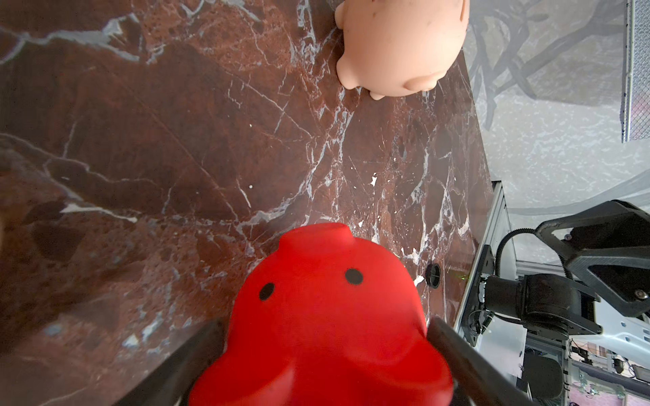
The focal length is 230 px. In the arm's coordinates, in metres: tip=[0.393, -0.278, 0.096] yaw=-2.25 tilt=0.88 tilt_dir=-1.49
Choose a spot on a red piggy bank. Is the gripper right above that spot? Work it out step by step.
Red piggy bank: at (341, 340)
Going straight down, the gripper lands at: (323, 330)
Offset right in the image ≈ -0.007 m (measured parallel to the ground, though from here the point appears right of the landing spot)
Offset up in the image ≈ 0.005 m (measured parallel to the ground, though from here the point appears below the landing spot)
Image right, in the arm's axes = (cos(yaw), sin(yaw)) = (cos(-2.25), sin(-2.25)) = (-0.628, -0.778)
Image up, in the arm's axes = (-sin(yaw), cos(yaw)) = (0.778, -0.628)
Move = offset right × image right + offset up × image up = -0.007 × (-0.628, -0.778) + 0.005 × (0.778, -0.628) = (0.008, 0.002) m
Goal = tip + move = (0.393, -0.278) + (0.008, 0.002) = (0.401, -0.276) m
Length of the move = √(0.008² + 0.002²) = 0.008 m
Lined up (within 0.02 m)? 0.008 < 0.02, so yes
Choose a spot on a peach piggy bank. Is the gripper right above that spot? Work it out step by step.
Peach piggy bank: at (403, 37)
Going straight down, the gripper lands at: (323, 330)
Offset right in the image ≈ 0.084 m
Offset up in the image ≈ 0.170 m
Image right, in the arm's axes = (cos(yaw), sin(yaw)) = (cos(-2.25), sin(-2.25)) = (-0.628, -0.778)
Image up, in the arm's axes = (-sin(yaw), cos(yaw)) = (0.778, -0.628)
Move = offset right × image right + offset up × image up = 0.084 × (-0.628, -0.778) + 0.170 × (0.778, -0.628) = (0.080, -0.172) m
Goal = tip + move = (0.393, -0.278) + (0.080, -0.172) = (0.473, -0.450) m
Length of the move = √(0.080² + (-0.172)²) = 0.190 m
Lined up (within 0.02 m)? 0.190 ≥ 0.02, so no
